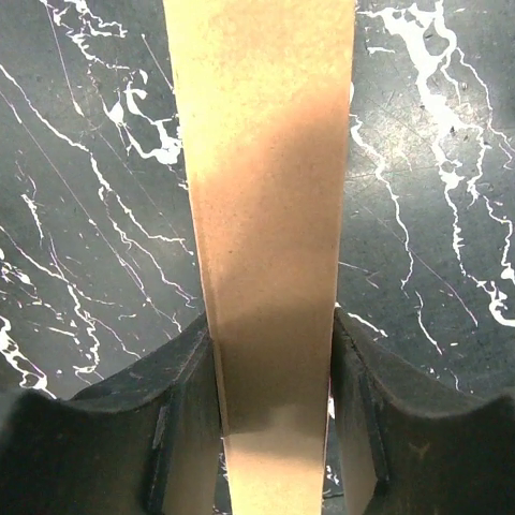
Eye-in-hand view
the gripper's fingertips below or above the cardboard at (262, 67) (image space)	below
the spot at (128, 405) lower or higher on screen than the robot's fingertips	lower
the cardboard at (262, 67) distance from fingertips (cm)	9.3
